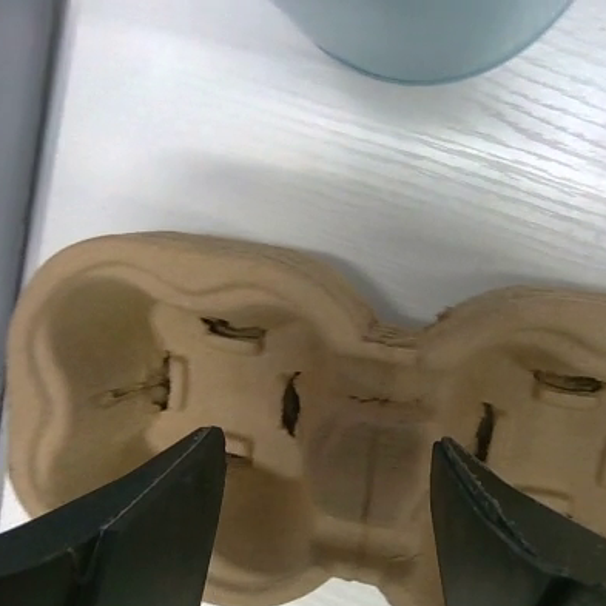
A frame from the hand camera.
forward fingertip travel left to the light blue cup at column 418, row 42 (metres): 0.091
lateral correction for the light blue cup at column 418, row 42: right
